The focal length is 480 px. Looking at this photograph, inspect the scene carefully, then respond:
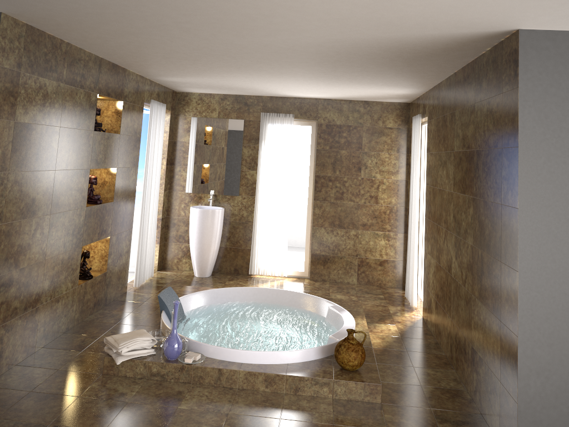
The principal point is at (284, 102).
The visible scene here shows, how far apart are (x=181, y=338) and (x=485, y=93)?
2977mm

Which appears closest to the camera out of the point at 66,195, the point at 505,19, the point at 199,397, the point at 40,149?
the point at 505,19

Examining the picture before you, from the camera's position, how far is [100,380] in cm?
340

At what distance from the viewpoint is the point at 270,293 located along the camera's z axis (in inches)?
206

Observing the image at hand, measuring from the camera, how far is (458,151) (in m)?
4.13

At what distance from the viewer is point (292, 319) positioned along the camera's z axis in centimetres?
467

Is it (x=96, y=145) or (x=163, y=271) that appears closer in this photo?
(x=96, y=145)

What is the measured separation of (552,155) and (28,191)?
3599mm

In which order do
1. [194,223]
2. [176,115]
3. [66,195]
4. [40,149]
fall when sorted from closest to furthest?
[40,149]
[66,195]
[194,223]
[176,115]

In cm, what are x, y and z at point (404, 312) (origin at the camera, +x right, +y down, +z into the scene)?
(134, 234, 536)

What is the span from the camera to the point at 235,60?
4.40 metres

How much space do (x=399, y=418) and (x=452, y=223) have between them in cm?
163

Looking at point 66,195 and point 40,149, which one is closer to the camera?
point 40,149

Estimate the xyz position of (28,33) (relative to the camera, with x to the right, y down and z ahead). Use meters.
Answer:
(-1.87, -0.51, 3.51)

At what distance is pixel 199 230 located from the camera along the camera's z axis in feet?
20.7

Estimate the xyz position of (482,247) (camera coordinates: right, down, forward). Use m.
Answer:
(1.40, 1.02, 3.38)

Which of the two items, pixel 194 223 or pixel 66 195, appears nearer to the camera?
pixel 66 195

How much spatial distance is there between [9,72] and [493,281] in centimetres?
356

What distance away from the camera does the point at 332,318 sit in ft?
15.2

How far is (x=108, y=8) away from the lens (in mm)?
2996

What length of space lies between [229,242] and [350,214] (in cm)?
172

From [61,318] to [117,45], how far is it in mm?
2412

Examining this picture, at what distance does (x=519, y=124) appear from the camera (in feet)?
9.35
